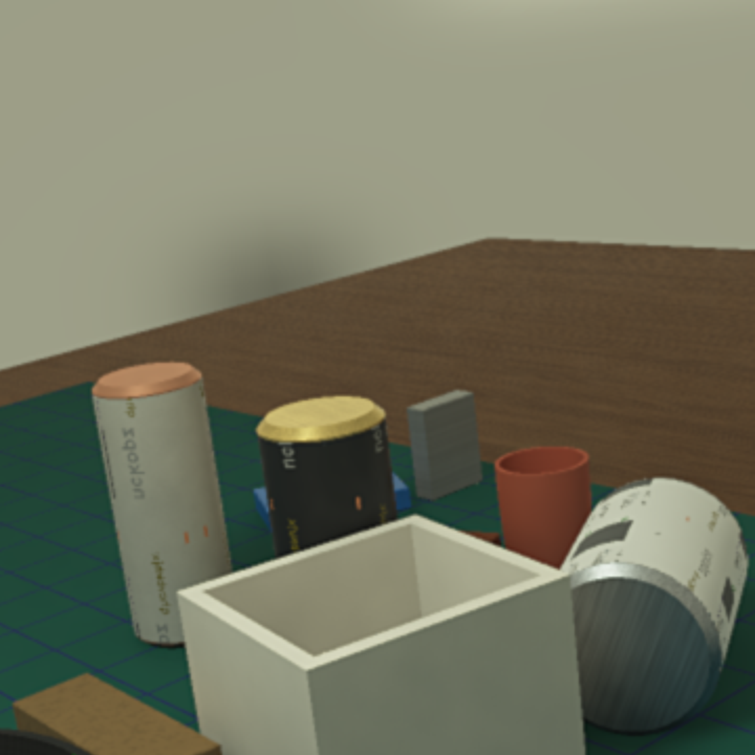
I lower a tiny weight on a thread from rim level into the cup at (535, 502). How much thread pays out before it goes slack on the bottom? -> About 5.6 cm.
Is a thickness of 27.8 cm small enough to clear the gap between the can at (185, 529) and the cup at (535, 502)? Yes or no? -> No.
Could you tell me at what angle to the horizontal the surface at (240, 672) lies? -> About 90°.
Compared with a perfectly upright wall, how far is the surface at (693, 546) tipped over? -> About 51°.
